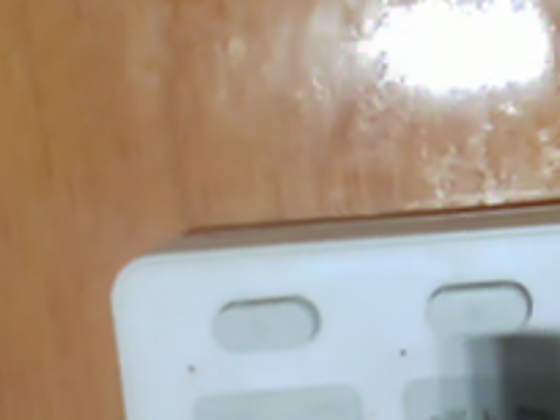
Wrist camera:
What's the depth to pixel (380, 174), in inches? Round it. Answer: roughly 11 in
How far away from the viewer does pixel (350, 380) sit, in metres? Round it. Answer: roughly 0.25 m
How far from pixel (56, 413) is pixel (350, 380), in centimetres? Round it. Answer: roughly 8 cm
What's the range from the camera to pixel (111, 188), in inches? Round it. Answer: roughly 11 in
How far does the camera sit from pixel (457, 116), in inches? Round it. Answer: roughly 10 in
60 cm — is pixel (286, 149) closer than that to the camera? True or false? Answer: true
